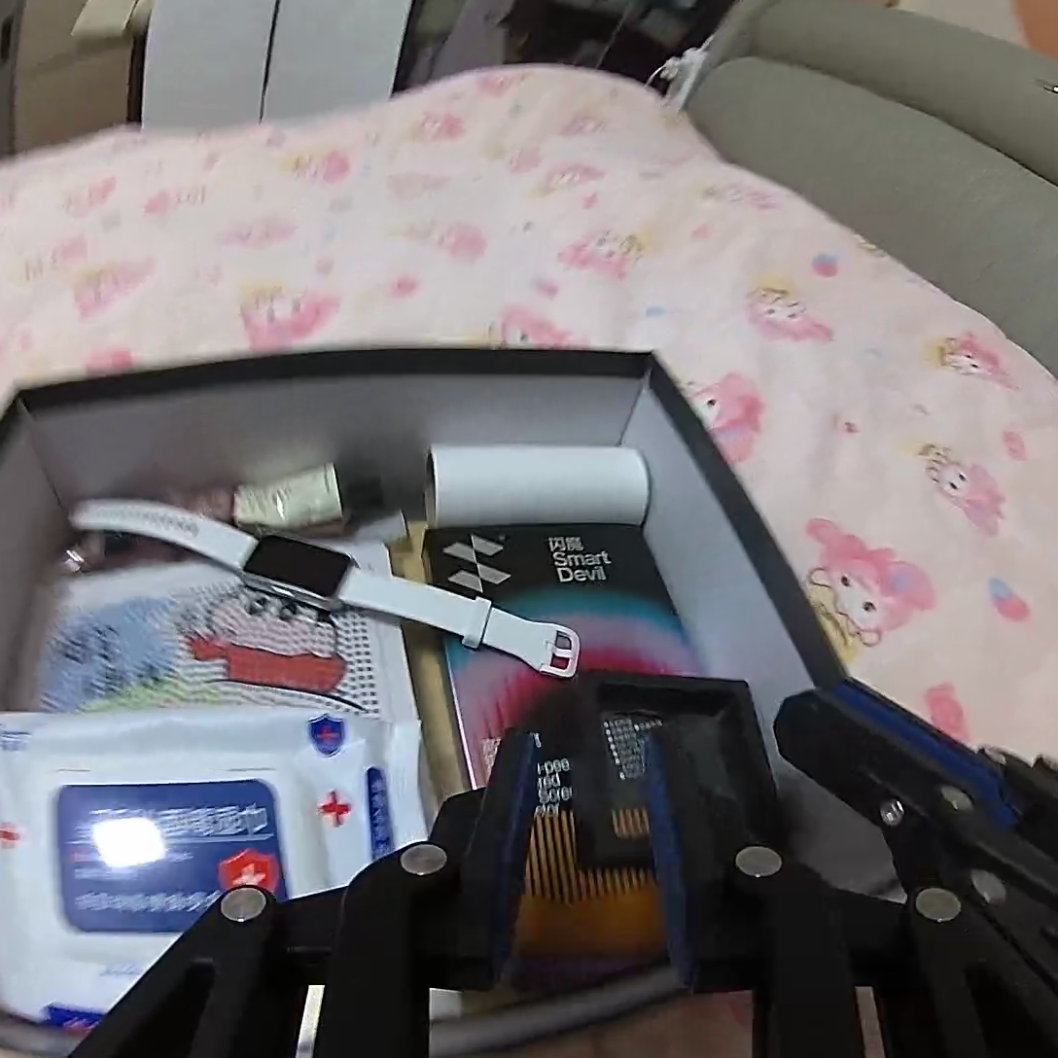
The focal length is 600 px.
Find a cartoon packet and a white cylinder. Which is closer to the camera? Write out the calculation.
Cartoon packet: pixel (220, 643), depth ≈ 19.3 cm
White cylinder: pixel (541, 482), depth ≈ 26.2 cm
Comparison: 19.3 < 26.2
Answer: cartoon packet
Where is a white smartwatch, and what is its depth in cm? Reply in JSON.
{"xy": [317, 570], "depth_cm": 21.1}
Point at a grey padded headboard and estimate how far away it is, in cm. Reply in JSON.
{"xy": [1027, 234], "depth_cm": 46.8}
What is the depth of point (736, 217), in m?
0.514
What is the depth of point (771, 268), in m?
0.483
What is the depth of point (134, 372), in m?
0.176
